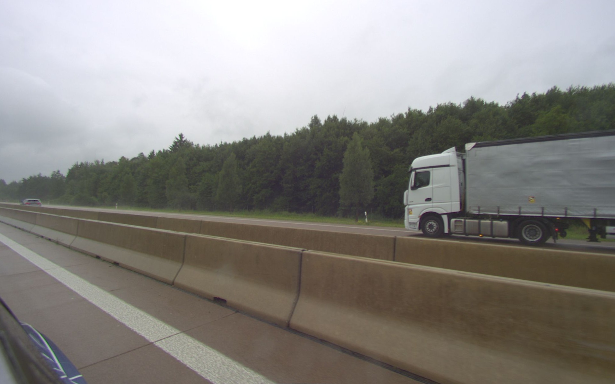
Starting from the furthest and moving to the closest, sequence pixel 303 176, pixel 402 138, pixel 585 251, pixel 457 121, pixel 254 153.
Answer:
pixel 254 153, pixel 303 176, pixel 402 138, pixel 457 121, pixel 585 251

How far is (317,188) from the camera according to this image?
5273 centimetres

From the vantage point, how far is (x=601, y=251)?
3.63 meters

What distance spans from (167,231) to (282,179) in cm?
5455

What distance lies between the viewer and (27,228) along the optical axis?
533 inches

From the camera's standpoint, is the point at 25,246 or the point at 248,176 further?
the point at 248,176

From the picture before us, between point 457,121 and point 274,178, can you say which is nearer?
point 457,121

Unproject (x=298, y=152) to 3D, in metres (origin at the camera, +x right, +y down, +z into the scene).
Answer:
(-0.87, -6.73, 57.72)

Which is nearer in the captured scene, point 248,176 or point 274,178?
point 274,178

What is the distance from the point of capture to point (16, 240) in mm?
11005

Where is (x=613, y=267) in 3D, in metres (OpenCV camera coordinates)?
(3.47, 0.83, 3.57)

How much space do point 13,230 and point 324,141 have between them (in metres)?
48.4

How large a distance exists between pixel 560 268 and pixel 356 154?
3363 cm

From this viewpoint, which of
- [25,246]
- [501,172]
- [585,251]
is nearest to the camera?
[585,251]

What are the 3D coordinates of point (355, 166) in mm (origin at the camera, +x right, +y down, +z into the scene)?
(5917, -2638, 36224)

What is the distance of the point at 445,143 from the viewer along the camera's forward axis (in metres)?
44.4

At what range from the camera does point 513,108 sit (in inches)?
477

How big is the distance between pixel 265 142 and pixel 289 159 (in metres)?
18.7

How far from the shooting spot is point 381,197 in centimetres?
4180

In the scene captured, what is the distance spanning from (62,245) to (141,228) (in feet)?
8.20

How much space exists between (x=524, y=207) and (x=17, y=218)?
2282 cm

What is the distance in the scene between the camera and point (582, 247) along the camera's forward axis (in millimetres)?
3759

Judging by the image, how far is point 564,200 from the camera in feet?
37.0
